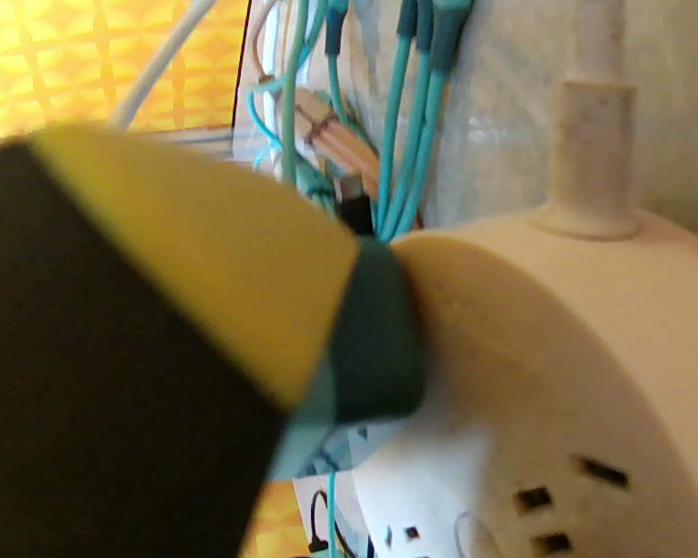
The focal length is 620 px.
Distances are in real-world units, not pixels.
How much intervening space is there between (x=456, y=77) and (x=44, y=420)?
128mm

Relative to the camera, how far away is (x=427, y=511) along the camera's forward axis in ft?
0.30

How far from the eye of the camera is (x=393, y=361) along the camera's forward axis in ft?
0.24

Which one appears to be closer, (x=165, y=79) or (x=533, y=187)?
(x=533, y=187)

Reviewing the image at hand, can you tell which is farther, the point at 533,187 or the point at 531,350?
the point at 533,187

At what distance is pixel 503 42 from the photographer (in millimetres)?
119

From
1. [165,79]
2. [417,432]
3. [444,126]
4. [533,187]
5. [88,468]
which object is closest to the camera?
[88,468]

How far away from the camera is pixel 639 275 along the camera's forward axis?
0.195 ft

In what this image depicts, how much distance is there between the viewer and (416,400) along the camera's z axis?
0.08m

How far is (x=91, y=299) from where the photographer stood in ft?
0.14

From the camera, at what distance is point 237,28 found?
21.40 inches

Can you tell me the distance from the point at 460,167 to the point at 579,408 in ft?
0.32

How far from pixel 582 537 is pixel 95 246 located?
0.06m

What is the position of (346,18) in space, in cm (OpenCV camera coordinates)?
(-0.3, -10.0, 21.8)

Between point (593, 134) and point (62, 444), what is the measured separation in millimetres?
63

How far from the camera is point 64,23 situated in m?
0.47

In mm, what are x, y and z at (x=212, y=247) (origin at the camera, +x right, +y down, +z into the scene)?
(-12, -3, 51)

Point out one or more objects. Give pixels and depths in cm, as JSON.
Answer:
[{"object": "socket", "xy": [612, 411], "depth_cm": 5.3}]
